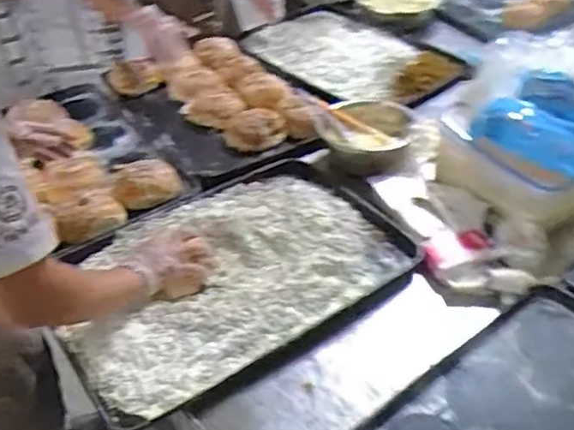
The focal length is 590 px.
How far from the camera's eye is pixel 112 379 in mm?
843

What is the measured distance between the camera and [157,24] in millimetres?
1449

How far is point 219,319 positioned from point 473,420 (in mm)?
393

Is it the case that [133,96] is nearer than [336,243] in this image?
No

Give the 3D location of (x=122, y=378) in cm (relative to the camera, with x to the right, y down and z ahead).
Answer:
(-23.6, 23.4, 84.6)

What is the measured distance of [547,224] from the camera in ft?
3.56

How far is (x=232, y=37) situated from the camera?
1647 mm

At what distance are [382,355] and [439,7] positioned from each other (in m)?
1.20

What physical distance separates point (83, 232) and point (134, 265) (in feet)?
0.59

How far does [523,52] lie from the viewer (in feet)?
3.96

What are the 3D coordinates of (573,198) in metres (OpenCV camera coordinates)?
(0.512, -0.030, 1.063)

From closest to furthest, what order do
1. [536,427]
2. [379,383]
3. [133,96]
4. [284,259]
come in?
[536,427] < [379,383] < [284,259] < [133,96]

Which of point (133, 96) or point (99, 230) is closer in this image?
point (99, 230)

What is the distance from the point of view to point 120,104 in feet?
4.75

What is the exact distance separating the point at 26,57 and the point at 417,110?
149.1 cm

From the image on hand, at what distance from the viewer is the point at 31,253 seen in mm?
647

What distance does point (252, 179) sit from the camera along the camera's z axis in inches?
47.35

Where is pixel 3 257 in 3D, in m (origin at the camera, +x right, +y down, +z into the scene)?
(-0.303, 0.045, 0.632)

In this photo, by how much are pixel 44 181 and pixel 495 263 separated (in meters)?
0.84

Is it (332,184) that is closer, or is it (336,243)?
(336,243)

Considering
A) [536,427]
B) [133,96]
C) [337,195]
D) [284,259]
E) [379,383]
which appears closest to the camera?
[536,427]

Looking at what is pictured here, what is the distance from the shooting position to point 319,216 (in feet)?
3.55

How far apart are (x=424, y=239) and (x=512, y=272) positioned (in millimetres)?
154
